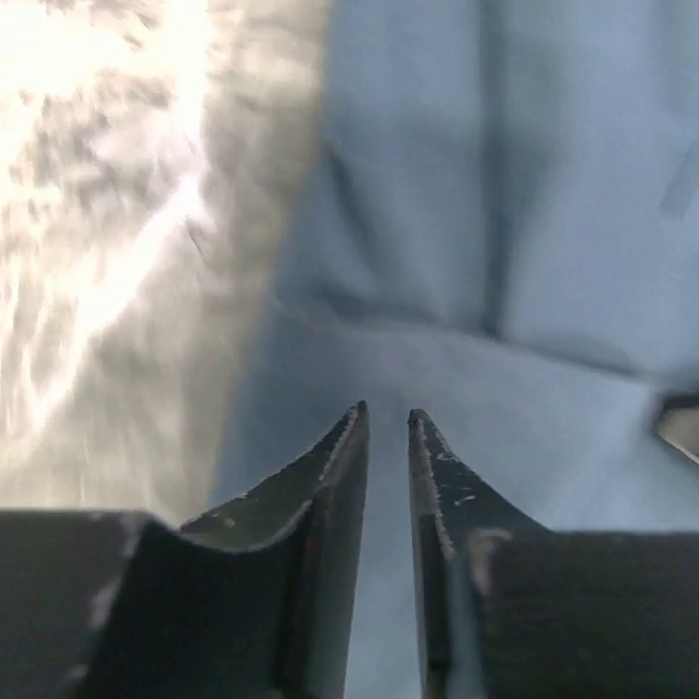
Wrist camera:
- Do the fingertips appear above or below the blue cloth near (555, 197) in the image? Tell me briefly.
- The fingertips appear below the blue cloth near (555, 197) in the image.
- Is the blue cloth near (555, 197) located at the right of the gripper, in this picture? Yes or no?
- yes
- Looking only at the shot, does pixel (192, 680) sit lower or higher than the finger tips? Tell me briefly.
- Pixel (192, 680) is lower in the shot.
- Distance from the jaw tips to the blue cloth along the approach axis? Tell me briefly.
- Estimated 3.1 inches.
